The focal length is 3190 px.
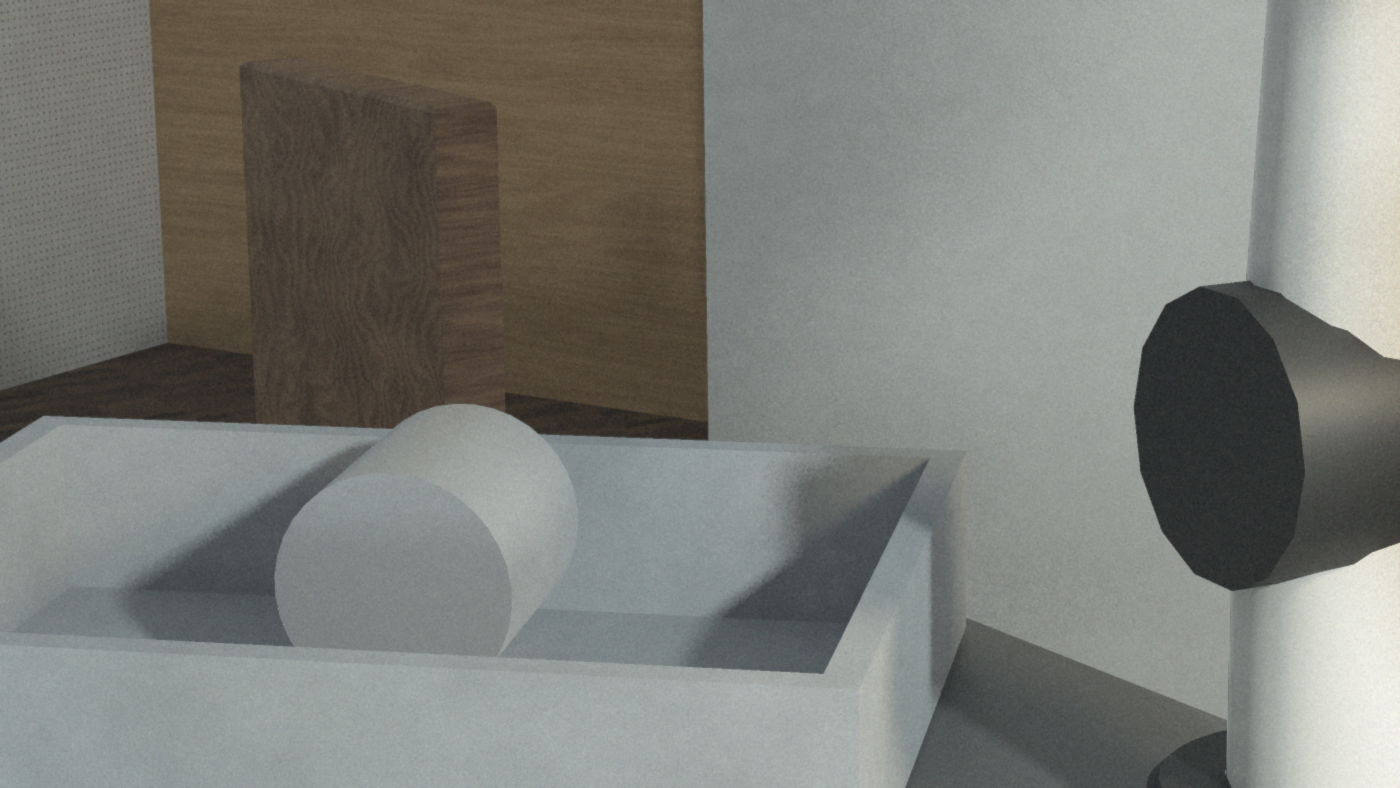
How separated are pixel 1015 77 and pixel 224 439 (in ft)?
1.236

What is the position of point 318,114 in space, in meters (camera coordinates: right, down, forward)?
(-0.288, -0.211, 2.406)

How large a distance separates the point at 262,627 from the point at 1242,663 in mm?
460

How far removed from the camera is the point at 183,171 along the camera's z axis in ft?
18.417

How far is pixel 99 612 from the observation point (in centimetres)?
134.1

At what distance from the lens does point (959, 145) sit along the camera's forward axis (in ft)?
4.706

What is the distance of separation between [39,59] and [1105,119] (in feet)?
13.919

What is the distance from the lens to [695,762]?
103.1cm

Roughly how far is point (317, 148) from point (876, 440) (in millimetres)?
993

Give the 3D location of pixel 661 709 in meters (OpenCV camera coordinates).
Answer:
(-0.012, 0.102, 1.028)

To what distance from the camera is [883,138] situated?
148.1 cm

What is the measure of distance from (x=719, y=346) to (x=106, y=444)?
14.72 inches

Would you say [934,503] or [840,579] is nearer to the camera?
[934,503]

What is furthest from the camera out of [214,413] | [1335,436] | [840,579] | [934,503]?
[214,413]

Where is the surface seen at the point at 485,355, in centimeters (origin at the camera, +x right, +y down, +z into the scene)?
(-15.6, -2.8, 231.7)

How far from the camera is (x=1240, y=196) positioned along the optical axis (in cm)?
128.8

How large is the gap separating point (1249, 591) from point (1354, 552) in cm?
4.4

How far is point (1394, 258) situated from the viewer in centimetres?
96.3

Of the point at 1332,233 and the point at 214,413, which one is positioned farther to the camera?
the point at 214,413

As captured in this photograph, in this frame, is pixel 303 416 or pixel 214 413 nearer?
pixel 303 416

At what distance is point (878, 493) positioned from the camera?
4.255 ft

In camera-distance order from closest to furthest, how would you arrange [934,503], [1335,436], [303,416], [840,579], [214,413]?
[1335,436]
[934,503]
[840,579]
[303,416]
[214,413]

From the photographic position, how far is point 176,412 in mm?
5216
